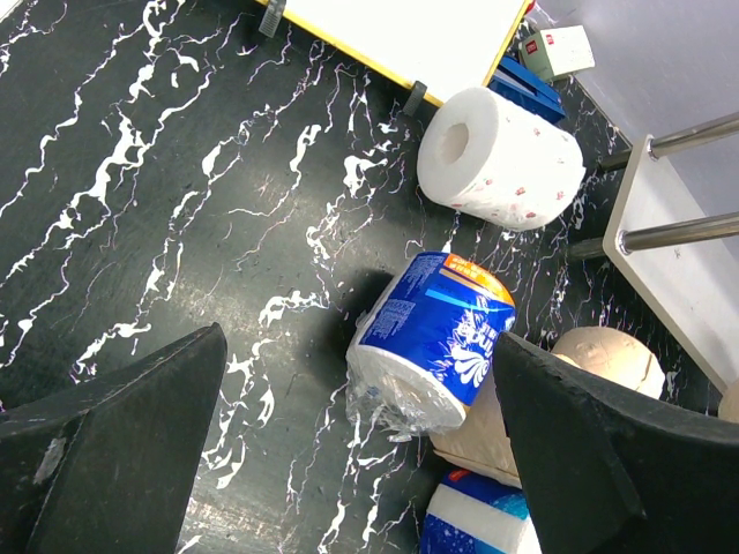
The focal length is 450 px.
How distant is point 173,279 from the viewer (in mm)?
324

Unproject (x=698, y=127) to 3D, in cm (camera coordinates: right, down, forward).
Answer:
(40.4, -18.3, 53.6)

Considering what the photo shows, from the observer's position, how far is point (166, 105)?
1.093ft

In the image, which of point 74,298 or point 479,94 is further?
point 479,94

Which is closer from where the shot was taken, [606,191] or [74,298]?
[74,298]

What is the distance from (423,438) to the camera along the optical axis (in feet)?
1.401

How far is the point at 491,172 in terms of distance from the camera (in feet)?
1.245

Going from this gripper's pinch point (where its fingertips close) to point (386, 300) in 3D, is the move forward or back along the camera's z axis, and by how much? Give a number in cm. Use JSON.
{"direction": "forward", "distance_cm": 20.9}

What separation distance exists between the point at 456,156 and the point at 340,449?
27.8 cm

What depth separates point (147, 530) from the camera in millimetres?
98

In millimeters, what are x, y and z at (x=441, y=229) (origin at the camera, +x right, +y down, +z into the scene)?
(82, -52, 464)

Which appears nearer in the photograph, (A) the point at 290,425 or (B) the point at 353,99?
(A) the point at 290,425

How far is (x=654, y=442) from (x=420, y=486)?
392 mm

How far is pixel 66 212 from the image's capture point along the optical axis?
293 millimetres

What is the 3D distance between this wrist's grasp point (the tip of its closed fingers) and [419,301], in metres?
0.198

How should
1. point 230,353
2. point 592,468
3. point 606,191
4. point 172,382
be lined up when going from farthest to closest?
point 606,191 → point 230,353 → point 172,382 → point 592,468

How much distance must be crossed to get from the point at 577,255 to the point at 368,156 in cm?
32.1

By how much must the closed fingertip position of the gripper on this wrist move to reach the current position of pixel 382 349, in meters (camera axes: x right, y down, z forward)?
(0.017, 0.030, 0.175)

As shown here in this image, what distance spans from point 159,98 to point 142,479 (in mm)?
312

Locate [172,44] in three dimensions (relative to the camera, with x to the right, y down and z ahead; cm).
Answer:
(-14.3, -17.9, 34.0)

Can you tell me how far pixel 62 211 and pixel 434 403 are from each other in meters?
0.282

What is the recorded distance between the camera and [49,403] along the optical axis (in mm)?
84

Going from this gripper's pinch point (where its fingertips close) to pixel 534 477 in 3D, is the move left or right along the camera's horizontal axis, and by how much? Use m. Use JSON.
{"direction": "right", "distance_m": 0.044}

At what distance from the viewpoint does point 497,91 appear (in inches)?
19.54

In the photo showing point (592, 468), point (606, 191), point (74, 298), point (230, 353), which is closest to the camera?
point (592, 468)

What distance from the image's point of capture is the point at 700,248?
63.6 centimetres

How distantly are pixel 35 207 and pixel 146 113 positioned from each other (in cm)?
9.9
